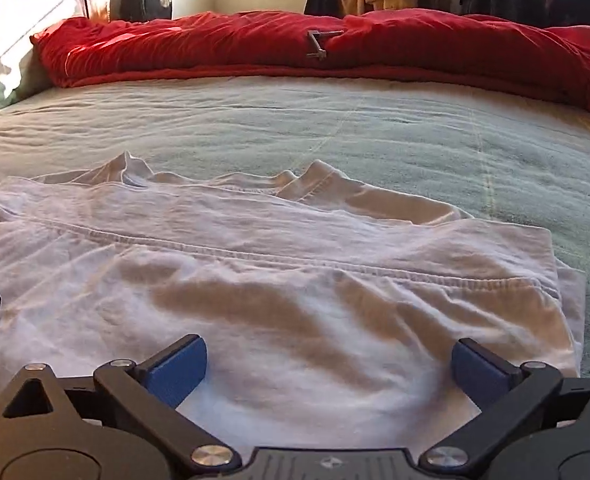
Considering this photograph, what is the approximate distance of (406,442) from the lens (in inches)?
4.80

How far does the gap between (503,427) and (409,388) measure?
0.086 meters

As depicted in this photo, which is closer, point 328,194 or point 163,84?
point 328,194

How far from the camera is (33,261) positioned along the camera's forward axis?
0.745 feet

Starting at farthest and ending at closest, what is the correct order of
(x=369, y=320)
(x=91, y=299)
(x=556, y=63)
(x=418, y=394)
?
(x=556, y=63) → (x=91, y=299) → (x=369, y=320) → (x=418, y=394)

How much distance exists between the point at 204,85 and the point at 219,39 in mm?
180

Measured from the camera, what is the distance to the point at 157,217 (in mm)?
264

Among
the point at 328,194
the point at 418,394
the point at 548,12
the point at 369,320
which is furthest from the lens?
the point at 548,12

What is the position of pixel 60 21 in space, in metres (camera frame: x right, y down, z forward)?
(-0.837, -0.758, 1.061)

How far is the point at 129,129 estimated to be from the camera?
0.502 metres

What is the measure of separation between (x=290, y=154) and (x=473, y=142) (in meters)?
0.194

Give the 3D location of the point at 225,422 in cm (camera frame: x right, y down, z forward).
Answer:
(-2.7, 6.6, 13.4)

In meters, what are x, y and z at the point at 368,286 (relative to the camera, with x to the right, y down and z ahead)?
(0.035, 0.022, 0.186)

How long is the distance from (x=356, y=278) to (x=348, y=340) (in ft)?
0.120

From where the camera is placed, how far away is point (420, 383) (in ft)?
0.472

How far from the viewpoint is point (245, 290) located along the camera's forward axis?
0.191 metres

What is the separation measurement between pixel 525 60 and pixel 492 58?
65 mm

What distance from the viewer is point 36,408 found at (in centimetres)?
7.4

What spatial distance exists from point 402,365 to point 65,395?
0.410 ft

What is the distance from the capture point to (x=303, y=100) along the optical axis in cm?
55.5

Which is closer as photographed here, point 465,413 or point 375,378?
point 465,413

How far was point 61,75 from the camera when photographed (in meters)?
1.025

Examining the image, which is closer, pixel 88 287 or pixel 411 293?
pixel 411 293
